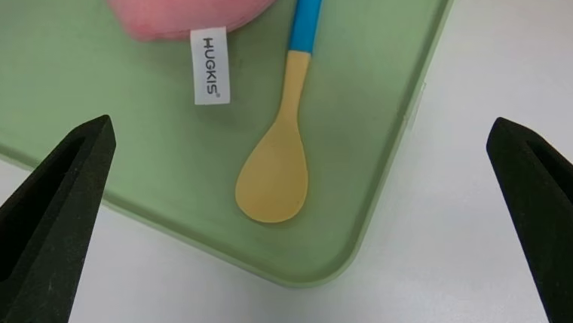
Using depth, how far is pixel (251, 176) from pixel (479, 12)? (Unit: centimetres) ~17.0 centimetres
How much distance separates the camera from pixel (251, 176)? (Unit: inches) ~11.5 inches
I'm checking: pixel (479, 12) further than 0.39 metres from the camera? nope
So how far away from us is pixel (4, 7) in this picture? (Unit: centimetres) ~33.8 centimetres
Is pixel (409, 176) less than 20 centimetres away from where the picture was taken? nope
